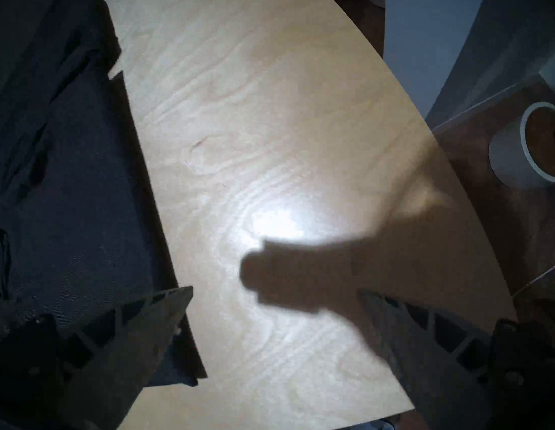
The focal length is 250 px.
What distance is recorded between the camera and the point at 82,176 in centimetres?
17.6

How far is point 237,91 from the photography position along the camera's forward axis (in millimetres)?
150

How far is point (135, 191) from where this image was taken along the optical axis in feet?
0.534

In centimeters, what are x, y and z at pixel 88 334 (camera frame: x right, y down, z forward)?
(-5.4, 3.4, 6.0)

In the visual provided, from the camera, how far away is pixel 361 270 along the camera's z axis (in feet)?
0.412

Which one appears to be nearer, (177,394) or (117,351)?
(117,351)

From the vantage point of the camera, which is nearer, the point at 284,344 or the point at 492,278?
the point at 492,278

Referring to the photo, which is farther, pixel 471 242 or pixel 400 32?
pixel 400 32

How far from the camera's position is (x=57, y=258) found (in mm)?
197

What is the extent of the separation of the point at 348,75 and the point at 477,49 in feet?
1.386

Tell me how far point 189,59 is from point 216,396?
236 mm

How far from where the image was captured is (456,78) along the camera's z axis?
1.441 feet

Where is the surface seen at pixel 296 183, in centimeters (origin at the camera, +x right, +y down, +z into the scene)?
(1.1, -1.8, 13.7)

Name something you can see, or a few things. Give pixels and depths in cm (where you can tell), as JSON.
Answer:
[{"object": "white cup", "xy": [511, 163]}, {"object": "black pants", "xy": [59, 199], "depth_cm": 19.2}]

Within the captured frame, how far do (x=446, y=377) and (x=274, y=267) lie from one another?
3.91 inches

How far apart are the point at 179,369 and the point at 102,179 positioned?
0.145m

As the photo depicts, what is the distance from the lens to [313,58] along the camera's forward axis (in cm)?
13.5

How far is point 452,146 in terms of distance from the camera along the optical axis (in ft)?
2.618
